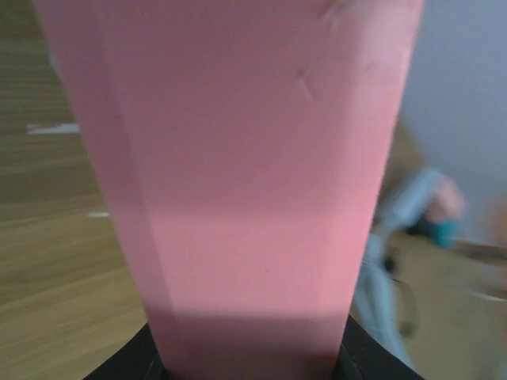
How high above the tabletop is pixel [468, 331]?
Its height is 0.0 centimeters.

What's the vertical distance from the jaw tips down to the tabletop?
The drop is 18.9 centimeters.

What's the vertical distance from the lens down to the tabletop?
The camera is at 27.3 centimeters.

